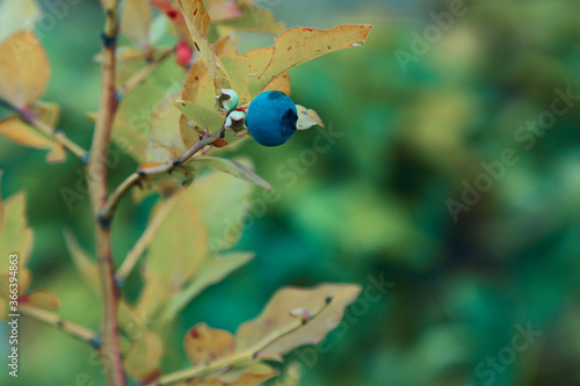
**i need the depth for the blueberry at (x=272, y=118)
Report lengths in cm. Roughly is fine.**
Roughly 16 centimeters.

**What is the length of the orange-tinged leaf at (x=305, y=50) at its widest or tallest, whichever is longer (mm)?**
close to 22 millimeters

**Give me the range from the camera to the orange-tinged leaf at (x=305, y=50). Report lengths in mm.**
Estimated at 160 millimeters.

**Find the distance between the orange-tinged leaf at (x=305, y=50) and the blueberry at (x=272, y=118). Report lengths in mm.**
Estimated: 13 millimeters.

